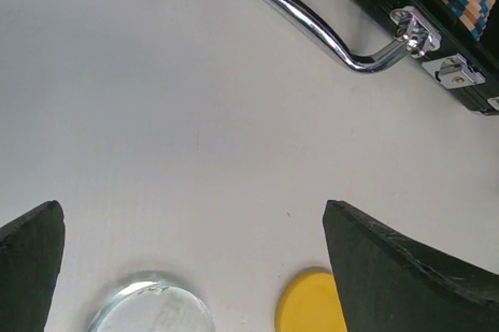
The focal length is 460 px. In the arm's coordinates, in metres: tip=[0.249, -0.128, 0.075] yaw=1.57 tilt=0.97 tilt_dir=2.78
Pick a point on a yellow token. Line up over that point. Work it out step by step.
Yellow token: pixel (311, 314)
Going straight down, the gripper lands at: (127, 195)
Gap right in the picture ~ 0.104 m
Gap up in the picture ~ -0.070 m
Picture right, in the arm's axes = (cos(yaw), sin(yaw)) = (cos(1.57), sin(1.57)) = (0.001, 1.000)
Picture up, in the arm's axes = (-sin(yaw), cos(yaw)) = (-1.000, 0.001)
Move = gap right * picture right + gap up * picture up = 0.104 * (0.001, 1.000) + (-0.070) * (-1.000, 0.001) = (0.070, 0.104) m
Goal = tip + move = (0.249, -0.128) + (0.070, 0.104) = (0.319, -0.024) m
Distance to move = sqrt(0.070**2 + 0.104**2) = 0.125 m
Lined up before the move (within 0.02 m)? 0.125 >= 0.02, so no
